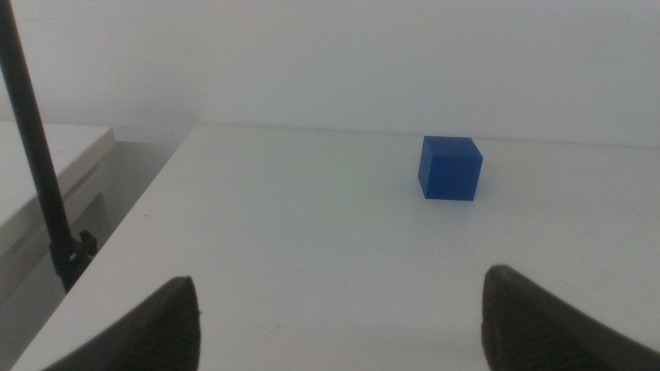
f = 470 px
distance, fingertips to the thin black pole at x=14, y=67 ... 39 centimetres
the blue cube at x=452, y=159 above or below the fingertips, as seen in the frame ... above
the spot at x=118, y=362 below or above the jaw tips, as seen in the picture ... below
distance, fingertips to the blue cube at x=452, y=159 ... 37 centimetres
